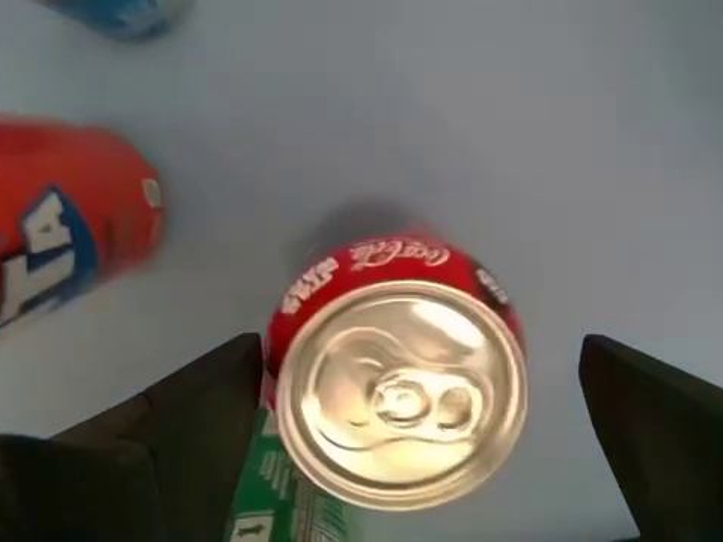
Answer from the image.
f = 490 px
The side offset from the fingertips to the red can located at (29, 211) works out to 86 millimeters to the left.
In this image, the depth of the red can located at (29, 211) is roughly 104 millimeters.
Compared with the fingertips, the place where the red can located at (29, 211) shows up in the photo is higher.
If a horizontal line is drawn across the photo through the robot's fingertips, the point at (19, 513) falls below it.
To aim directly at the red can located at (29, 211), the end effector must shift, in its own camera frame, up.
